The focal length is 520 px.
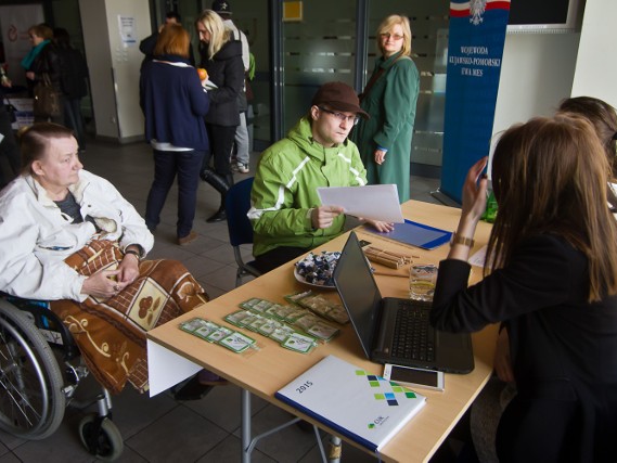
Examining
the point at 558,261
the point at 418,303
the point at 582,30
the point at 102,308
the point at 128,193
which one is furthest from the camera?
the point at 128,193

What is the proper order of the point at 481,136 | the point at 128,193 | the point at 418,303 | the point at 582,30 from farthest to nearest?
1. the point at 128,193
2. the point at 481,136
3. the point at 582,30
4. the point at 418,303

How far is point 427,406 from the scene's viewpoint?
107 cm

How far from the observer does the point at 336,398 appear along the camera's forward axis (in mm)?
1067

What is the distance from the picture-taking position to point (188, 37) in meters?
3.38

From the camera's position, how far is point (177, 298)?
1.91 m

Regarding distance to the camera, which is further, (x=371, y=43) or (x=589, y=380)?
(x=371, y=43)

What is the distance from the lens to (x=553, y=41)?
3.80 meters

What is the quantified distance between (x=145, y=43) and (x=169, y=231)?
5.70 ft

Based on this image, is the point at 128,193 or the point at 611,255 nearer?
the point at 611,255

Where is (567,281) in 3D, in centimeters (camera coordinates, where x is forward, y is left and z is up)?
(107, -53, -10)

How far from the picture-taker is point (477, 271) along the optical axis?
5.58 feet

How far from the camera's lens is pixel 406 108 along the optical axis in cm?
315

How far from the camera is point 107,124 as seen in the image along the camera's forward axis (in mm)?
7356

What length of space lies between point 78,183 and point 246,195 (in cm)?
69

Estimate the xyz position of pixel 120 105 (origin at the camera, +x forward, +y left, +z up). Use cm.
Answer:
(713, 261, 175)

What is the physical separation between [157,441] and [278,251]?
86cm

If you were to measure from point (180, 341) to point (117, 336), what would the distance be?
567mm

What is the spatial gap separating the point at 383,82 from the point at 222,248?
1.59 metres

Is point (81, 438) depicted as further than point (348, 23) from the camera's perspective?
No

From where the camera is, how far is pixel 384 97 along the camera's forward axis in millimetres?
3142

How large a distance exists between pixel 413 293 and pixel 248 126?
4.96 meters

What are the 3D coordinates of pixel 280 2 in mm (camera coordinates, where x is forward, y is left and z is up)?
(6064, 332, 2684)
